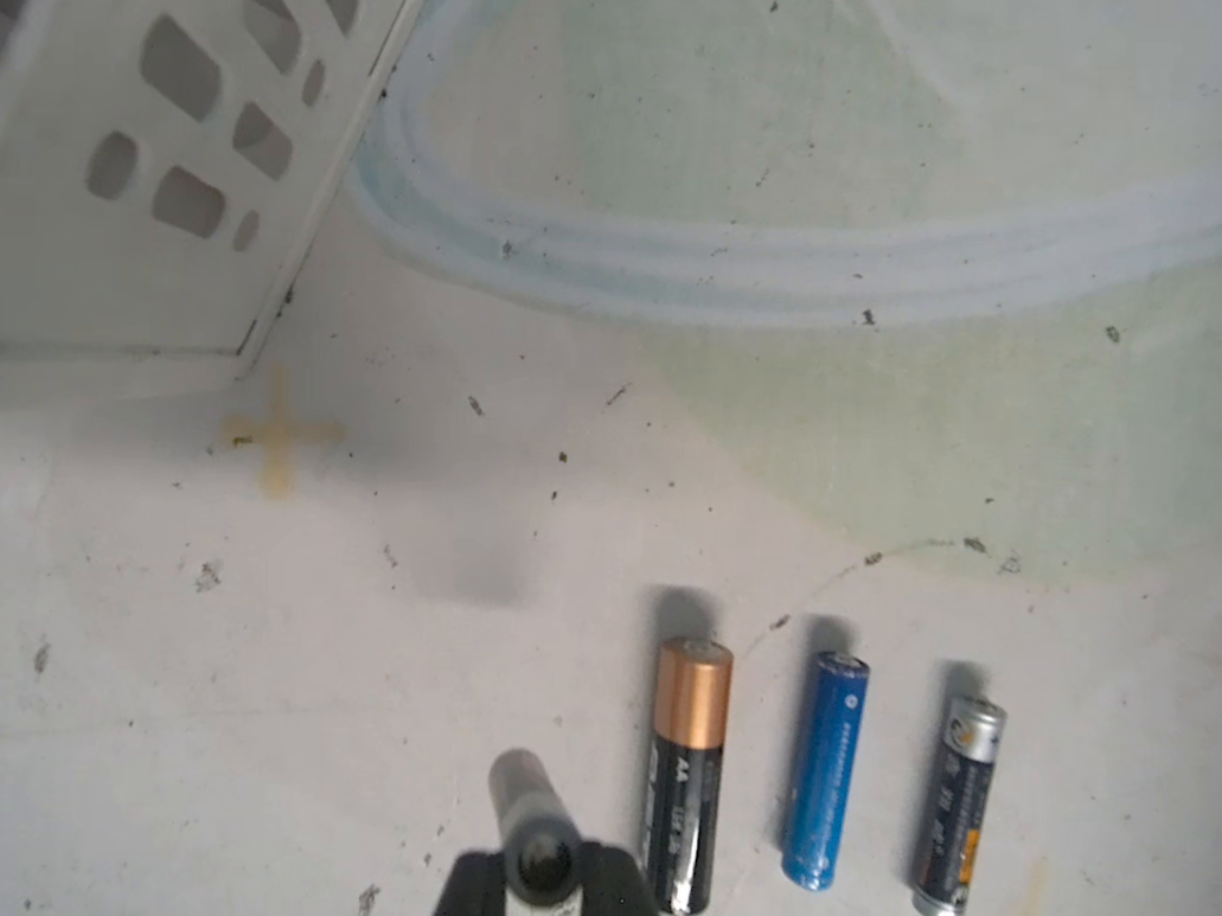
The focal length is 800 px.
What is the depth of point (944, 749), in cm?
16.6
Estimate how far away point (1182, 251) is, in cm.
16.0
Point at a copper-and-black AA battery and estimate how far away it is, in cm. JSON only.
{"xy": [697, 661], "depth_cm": 15.2}
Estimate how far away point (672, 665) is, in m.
0.15
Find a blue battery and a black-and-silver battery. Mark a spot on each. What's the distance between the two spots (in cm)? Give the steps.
Blue battery: pixel (839, 676), depth ≈ 15.6 cm
Black-and-silver battery: pixel (973, 721), depth ≈ 15.8 cm
Difference in the image plane ≈ 2.9 cm
Depth difference = 15.8 − 15.6 = 0.2 cm
Straight-line distance = √(difference in the image plane² + depth difference²) = √(2.9² + 0.2²) = 2.9 cm
